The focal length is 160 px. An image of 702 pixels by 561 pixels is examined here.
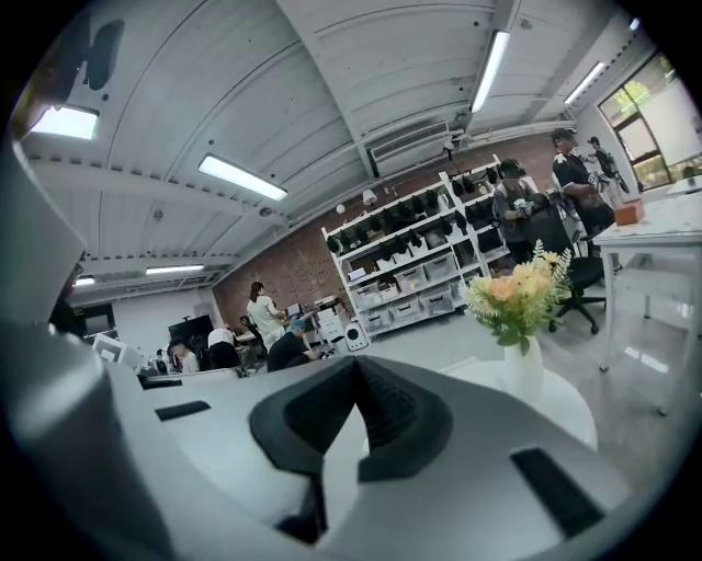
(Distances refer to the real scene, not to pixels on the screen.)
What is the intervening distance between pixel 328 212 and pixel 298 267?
1.340 metres

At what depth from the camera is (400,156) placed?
7.387 ft

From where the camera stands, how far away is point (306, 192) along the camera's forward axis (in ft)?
9.238

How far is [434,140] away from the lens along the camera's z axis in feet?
6.599

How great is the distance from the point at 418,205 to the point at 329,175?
162.3cm

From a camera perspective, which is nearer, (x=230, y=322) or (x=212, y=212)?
(x=212, y=212)

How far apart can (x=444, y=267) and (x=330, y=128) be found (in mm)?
2353

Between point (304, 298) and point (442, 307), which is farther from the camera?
point (304, 298)

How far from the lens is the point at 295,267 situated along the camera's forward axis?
3.463 metres

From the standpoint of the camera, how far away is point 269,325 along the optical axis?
2.220 m

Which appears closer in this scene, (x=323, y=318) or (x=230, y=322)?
(x=323, y=318)

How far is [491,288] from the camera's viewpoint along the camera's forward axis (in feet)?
0.635

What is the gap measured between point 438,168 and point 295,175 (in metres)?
2.508

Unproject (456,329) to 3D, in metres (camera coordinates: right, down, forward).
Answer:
(1.246, 0.681, 1.797)

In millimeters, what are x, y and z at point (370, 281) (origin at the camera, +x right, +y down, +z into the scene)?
(239, 112, 2770)

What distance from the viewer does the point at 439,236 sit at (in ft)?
7.147

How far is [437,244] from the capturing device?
2.193m

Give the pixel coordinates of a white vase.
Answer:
(524, 368)
